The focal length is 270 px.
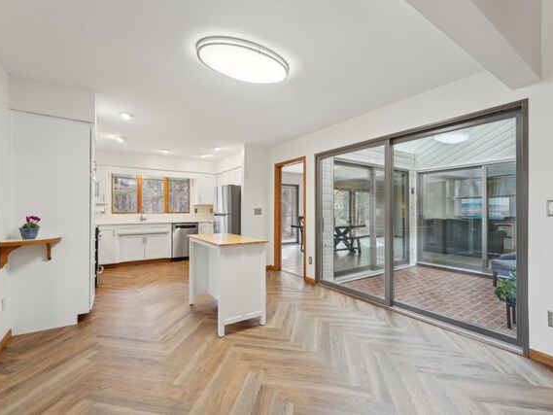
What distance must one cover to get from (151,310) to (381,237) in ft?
10.0

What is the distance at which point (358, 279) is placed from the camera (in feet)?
13.7

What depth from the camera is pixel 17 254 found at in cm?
241

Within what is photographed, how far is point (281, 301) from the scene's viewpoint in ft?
11.4

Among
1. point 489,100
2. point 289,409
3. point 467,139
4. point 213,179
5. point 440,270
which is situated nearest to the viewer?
point 289,409

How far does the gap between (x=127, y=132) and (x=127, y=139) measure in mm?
463

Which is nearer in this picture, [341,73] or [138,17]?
[138,17]

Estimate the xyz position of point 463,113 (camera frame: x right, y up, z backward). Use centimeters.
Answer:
(177, 90, -261)

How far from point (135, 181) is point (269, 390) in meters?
5.74

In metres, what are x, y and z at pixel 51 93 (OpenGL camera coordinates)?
(-2.26, 1.14, -2.60)

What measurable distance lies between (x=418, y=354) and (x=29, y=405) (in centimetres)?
277

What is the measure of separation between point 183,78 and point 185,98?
1.63 ft

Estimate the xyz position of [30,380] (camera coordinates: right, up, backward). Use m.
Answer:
(-1.72, -1.21, -1.80)

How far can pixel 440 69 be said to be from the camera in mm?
2449

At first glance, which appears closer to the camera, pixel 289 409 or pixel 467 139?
pixel 289 409

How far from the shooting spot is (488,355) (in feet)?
7.41

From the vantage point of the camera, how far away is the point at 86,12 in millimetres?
1672

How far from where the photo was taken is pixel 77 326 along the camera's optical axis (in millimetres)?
2652

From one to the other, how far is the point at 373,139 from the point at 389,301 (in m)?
2.03

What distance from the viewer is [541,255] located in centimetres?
216

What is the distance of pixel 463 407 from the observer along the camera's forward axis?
65.2 inches

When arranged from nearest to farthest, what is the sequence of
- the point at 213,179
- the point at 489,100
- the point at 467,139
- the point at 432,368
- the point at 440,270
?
the point at 432,368
the point at 489,100
the point at 467,139
the point at 440,270
the point at 213,179

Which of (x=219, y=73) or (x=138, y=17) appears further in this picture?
(x=219, y=73)
